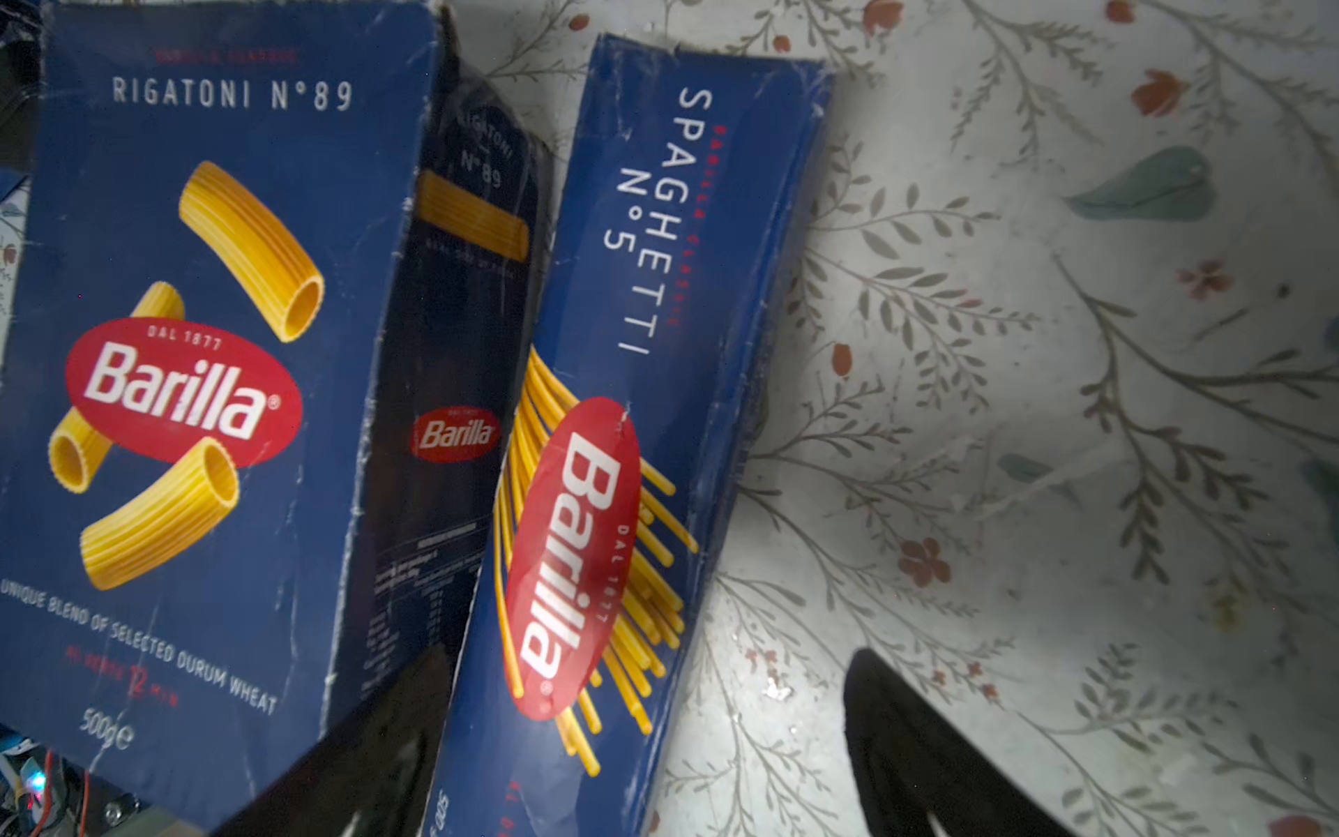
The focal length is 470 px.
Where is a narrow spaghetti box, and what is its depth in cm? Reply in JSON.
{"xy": [694, 146], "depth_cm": 12.3}
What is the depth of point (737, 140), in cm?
12.3
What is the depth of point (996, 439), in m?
0.137
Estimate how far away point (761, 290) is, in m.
0.123
